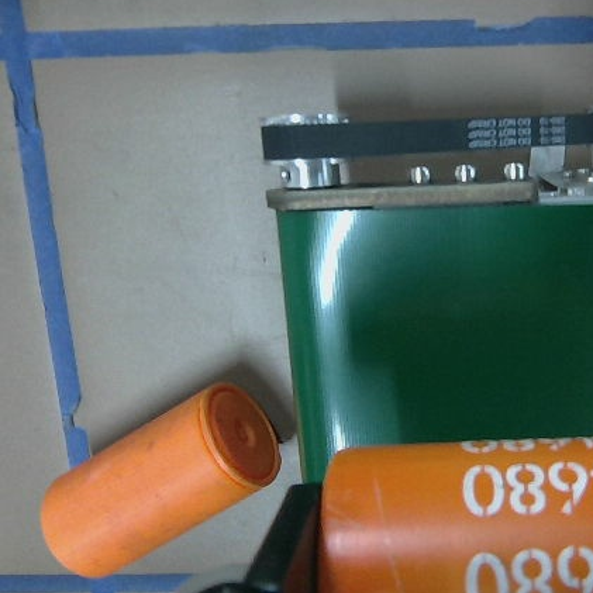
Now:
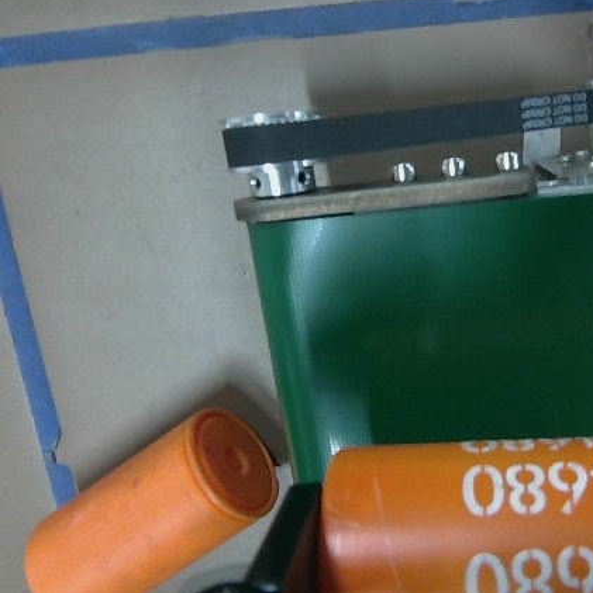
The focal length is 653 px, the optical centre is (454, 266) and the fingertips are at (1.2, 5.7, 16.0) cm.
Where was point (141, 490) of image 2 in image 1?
[155, 452]
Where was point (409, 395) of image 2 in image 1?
[413, 381]
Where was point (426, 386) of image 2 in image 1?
[429, 373]
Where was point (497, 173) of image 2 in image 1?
[504, 181]
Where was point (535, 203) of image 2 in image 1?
[537, 210]
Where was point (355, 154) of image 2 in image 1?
[378, 156]
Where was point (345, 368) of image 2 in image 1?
[356, 351]
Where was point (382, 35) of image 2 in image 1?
[407, 53]
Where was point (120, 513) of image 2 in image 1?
[133, 472]
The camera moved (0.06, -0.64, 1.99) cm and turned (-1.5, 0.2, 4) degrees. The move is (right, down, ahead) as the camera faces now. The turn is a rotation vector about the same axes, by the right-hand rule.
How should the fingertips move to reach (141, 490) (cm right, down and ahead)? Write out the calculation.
Match in image 1: (155, 452)
Lens distortion: small
With the camera's turn undone = (155, 452) rotated by (1.5, -0.2, -4) degrees = (168, 454)
Disparity in y = 454 - 490 = -36 px
Pixels from centre = 454 - 266 = 188 px
Depth = (focal length * move down - pixels from centre * move ahead) / disparity = (653 * (-0.64) - 188 * 1.99) / (-36) = (-417.92 - 374.12) / (-36) = -792.04 / (-36) = 22.0 cm
Right of the camera = (x - centre x) * depth / focal length = (141 - 454) * 22.0 / 653 = -10.5 cm
Down from the camera = (y - centre y) * depth / focal length = (490 - 266) * 22.0 / 653 = 7.5 cm
Offset = (right, down, depth) - fingertips = (-10.5, 7.5, 22.0) - (1.2, 5.7, 16.0) = (-11.7, 1.8, 6.0) cm
If I closed now, would that point be between the fingertips? no
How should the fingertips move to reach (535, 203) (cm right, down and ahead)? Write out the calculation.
Match in image 1: (537, 210)
Lens distortion: small
With the camera's turn undone = (537, 210) rotated by (1.5, -0.2, -4) degrees = (530, 187)
Disparity in y = 187 - 203 = -16 px
Pixels from centre = 187 - 266 = -79 px
Depth = (focal length * move down - pixels from centre * move ahead) / disparity = (653 * (-0.64) - (-79) * 1.99) / (-16) = (-417.92 - (-157.21)) / (-16) = -260.71 / (-16) = 16.3 cm
Right of the camera = (x - centre x) * depth / focal length = (535 - 454) * 16.3 / 653 = 2.0 cm
Down from the camera = (y - centre y) * depth / focal length = (203 - 266) * 16.3 / 653 = -1.6 cm
Offset = (right, down, depth) - fingertips = (2.0, -1.6, 16.3) - (1.2, 5.7, 16.0) = (0.8, -7.3, 0.3) cm
If I closed now, would that point be between the fingertips? no
